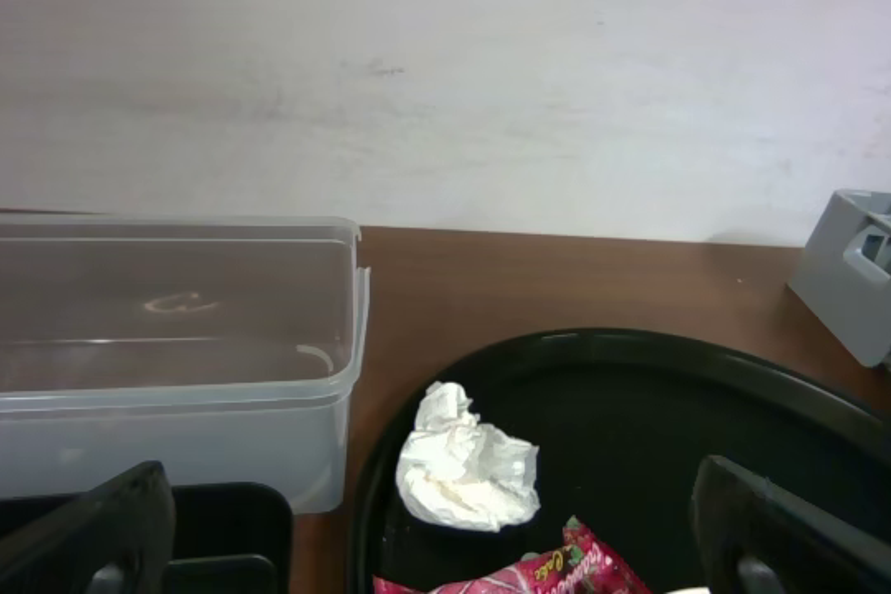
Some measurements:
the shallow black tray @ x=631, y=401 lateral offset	right: 14 cm
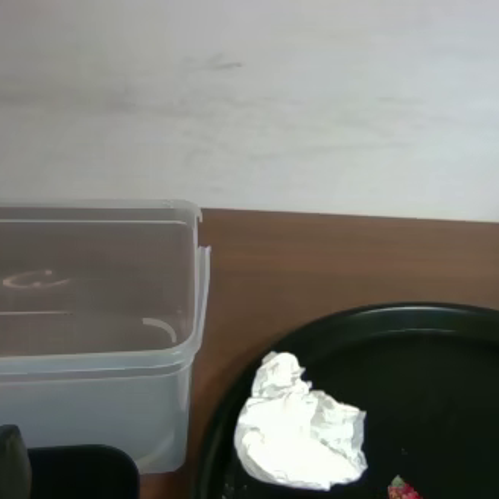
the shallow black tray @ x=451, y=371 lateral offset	right: 13 cm
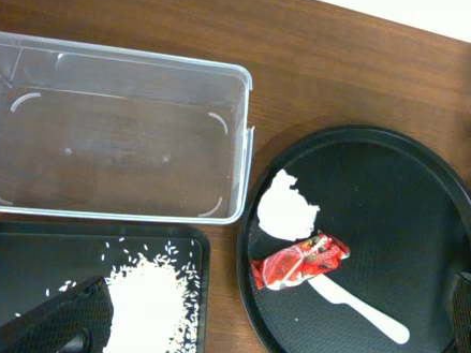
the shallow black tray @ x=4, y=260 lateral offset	left: 32 cm
